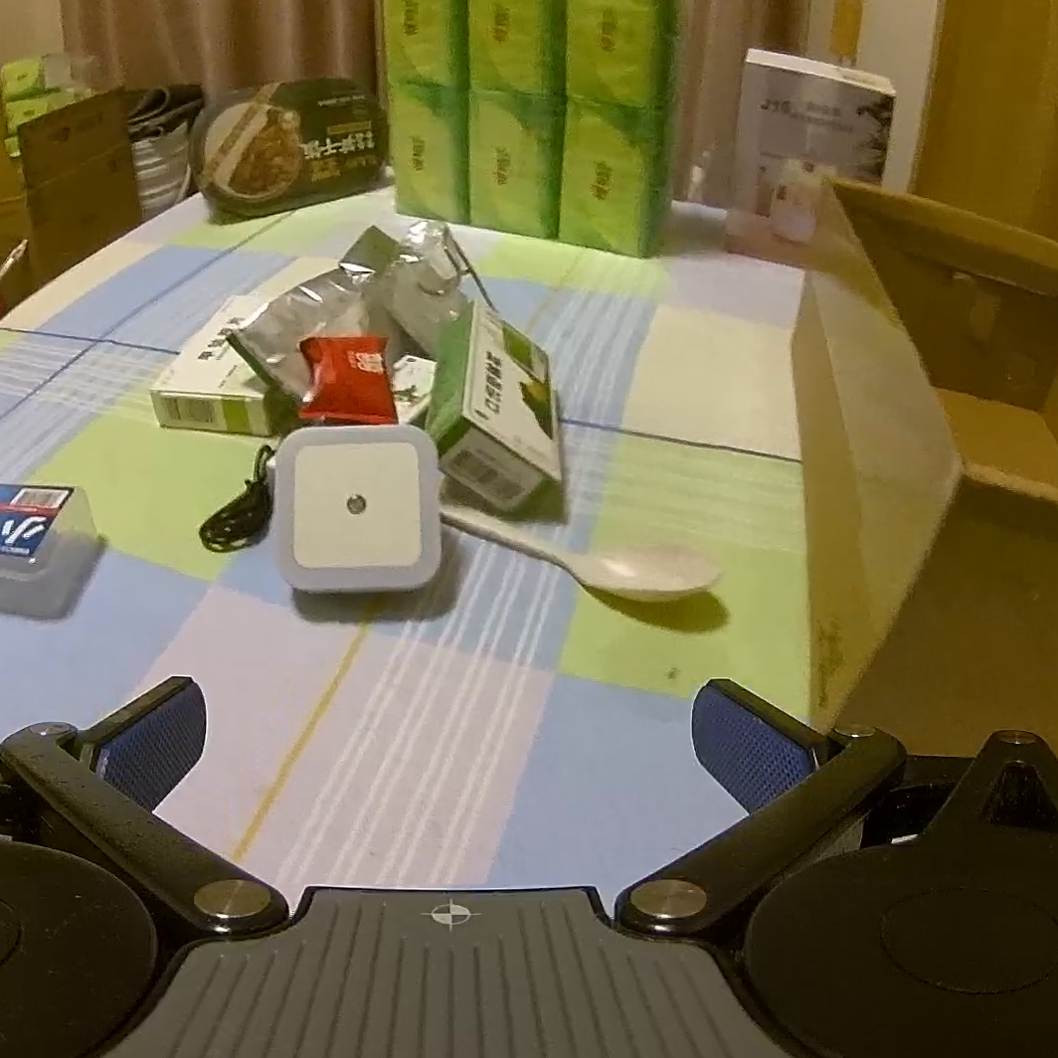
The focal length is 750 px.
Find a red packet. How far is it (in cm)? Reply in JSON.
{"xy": [346, 379], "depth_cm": 34.9}
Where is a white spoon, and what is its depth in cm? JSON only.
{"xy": [610, 565], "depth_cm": 30.3}
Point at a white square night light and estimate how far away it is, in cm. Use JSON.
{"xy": [357, 508], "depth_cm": 28.4}
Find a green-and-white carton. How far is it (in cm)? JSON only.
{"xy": [497, 414], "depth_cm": 32.1}
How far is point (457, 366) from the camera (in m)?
0.344
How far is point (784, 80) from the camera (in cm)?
49.3
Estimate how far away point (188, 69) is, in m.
1.518
